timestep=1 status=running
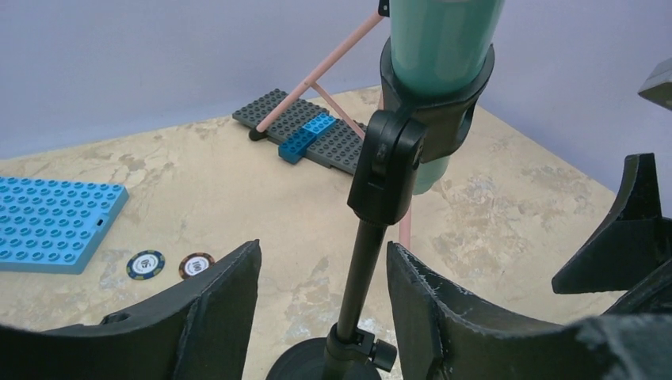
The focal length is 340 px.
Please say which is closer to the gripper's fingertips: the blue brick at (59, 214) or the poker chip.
the poker chip
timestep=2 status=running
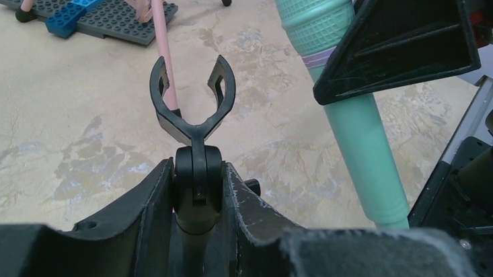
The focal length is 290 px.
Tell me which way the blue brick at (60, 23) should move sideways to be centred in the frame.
right
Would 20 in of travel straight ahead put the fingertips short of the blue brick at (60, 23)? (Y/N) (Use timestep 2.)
N
